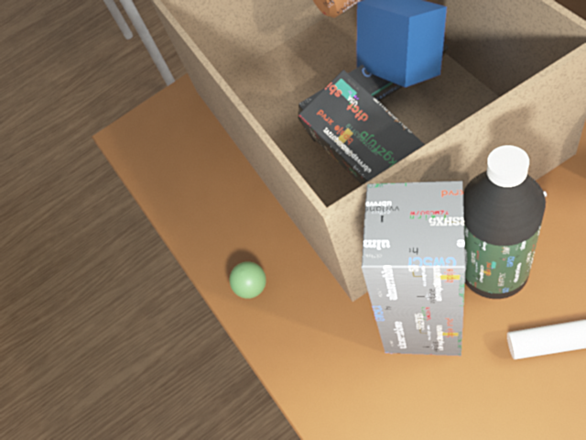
* **the ball @ [247, 280] depth:** 634 mm
* **the bottle @ [502, 225] depth estimate:** 491 mm
* **distance camera to the box @ [416, 265]:** 431 mm
